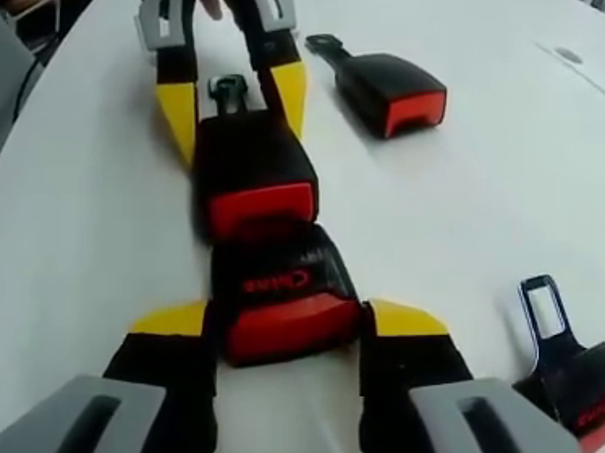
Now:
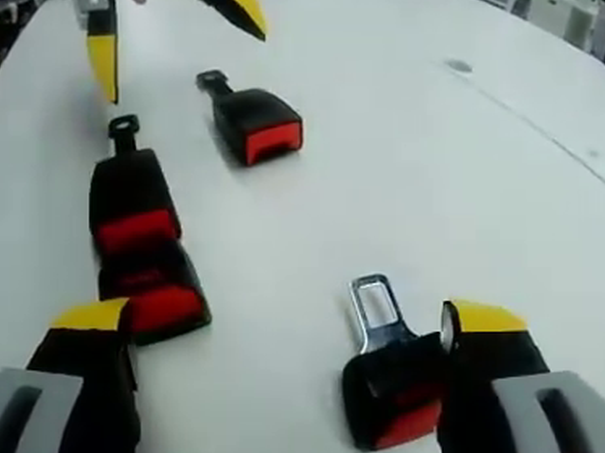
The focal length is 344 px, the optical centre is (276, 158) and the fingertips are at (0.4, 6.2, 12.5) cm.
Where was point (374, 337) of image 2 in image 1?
[545, 348]
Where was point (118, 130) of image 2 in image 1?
[221, 89]
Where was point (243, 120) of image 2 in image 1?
[381, 86]
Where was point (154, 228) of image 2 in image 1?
[289, 204]
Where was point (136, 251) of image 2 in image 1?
[265, 235]
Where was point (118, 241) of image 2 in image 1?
[239, 217]
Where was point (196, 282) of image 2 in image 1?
[350, 279]
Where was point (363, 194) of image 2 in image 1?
[510, 181]
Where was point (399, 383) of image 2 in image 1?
[582, 401]
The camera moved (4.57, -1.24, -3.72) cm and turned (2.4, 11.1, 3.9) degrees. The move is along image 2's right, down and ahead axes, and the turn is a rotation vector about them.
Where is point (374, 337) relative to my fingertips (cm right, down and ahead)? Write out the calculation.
In image 1: (545, 348)
Lens distortion: too large to triangulate
Depth by eye ≈ 14.2 cm
Right of the camera ≈ 4.6 cm
Down from the camera ≈ 8.5 cm
From the fingertips = (right, down, depth) - fingertips = (4.6, 8.5, 14.2) - (0.4, 6.2, 12.5) = (4.2, 2.3, 1.7) cm
If I closed now, would that point be between the fingertips? no
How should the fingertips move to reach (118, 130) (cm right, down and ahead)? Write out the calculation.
In image 1: (221, 89)
Lens distortion: too large to triangulate
Depth by eye ≈ 27.3 cm
Right of the camera ≈ -13.6 cm
Down from the camera ≈ -2.4 cm
From the fingertips = (right, down, depth) - fingertips = (-13.6, -2.4, 27.3) - (0.4, 6.2, 12.5) = (-14.0, -8.6, 14.8) cm
If I closed now, would that point be between the fingertips? no
